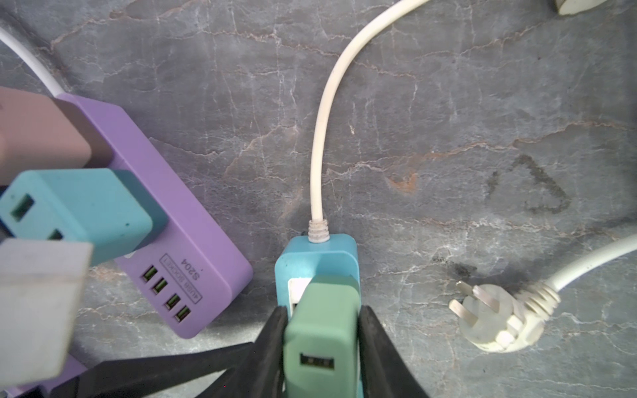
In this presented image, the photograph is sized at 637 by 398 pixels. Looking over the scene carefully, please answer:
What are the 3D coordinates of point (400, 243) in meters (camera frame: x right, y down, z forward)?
(0.053, 0.032, 0.151)

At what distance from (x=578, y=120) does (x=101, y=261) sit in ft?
0.888

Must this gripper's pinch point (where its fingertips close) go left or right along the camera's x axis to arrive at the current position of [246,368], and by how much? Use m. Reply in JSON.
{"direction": "left", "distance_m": 0.020}

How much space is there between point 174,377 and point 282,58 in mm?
182

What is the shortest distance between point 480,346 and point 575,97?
147 mm

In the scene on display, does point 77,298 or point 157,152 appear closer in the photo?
point 77,298

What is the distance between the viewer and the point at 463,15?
0.135m

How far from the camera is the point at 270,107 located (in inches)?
6.00

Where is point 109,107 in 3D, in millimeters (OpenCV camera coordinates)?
(-145, -54, 153)

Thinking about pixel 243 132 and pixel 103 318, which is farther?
pixel 103 318

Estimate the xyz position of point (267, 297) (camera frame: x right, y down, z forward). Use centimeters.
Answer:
(-3.9, 7.3, 16.5)

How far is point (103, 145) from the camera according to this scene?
0.129 metres

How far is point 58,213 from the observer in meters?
0.090

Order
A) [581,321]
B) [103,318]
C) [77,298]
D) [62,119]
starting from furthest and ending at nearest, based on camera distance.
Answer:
[103,318] → [581,321] → [62,119] → [77,298]

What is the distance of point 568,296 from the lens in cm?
14.3

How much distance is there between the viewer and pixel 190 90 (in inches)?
6.19

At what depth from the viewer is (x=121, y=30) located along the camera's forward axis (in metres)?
0.159

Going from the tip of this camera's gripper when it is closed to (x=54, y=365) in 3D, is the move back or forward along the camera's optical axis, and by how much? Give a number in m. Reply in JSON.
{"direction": "back", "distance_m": 0.035}

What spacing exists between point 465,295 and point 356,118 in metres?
0.132

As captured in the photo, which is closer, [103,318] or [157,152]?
[157,152]

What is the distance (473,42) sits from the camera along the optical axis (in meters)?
0.136

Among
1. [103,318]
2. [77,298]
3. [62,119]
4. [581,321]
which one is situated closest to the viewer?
[77,298]

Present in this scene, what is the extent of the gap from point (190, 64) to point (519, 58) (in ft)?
0.692

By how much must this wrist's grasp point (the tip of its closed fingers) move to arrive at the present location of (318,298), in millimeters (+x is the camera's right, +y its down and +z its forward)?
(0, -8, 2)

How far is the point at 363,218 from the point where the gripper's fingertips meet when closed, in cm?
7.3

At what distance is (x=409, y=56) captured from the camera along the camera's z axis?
14.0cm

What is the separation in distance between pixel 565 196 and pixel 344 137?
14.0cm
